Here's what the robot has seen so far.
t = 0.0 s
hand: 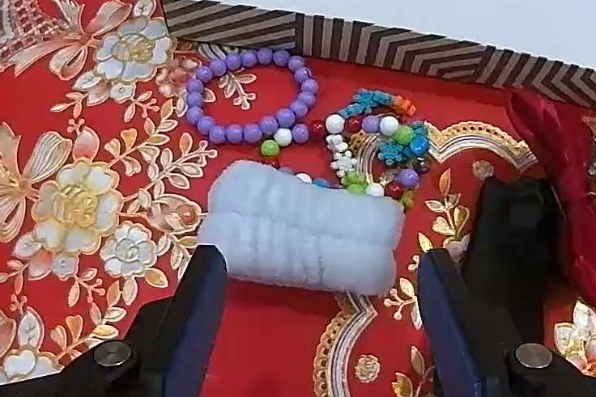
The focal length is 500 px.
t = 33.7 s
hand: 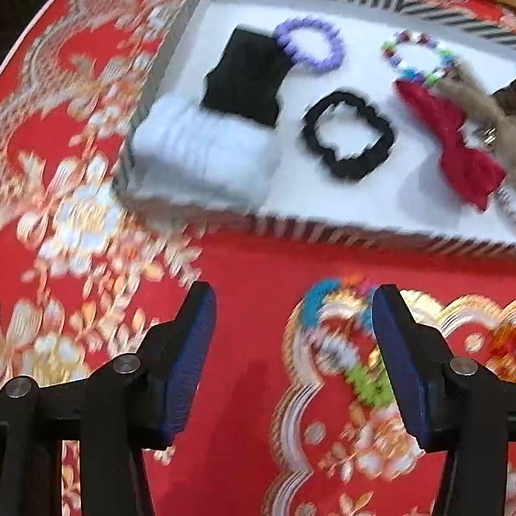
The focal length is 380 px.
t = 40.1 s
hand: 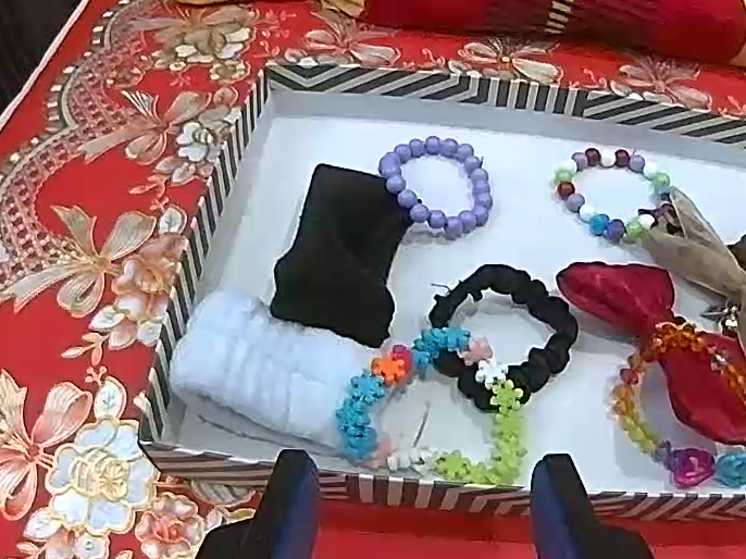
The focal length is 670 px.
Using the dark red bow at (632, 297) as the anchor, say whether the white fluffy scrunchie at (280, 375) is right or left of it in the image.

left

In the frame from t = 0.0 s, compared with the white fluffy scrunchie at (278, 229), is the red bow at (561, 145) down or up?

up

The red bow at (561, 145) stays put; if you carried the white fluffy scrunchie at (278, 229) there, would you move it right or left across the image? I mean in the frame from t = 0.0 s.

right

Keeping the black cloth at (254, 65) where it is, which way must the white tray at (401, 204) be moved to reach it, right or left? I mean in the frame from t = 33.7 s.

left

